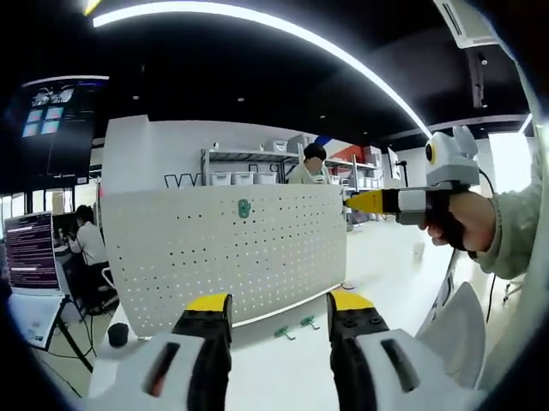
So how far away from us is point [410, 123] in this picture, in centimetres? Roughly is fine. It's roughly 326 cm from the lens.
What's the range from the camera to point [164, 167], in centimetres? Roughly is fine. Point [164, 167] sits about 237 cm away.
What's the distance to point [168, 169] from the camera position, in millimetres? I'd say 2413 mm.
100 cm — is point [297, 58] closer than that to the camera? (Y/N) N
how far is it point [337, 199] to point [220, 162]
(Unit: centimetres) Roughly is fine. It's about 261 cm.
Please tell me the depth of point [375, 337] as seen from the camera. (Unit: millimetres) Roughly 54 mm from the viewpoint.
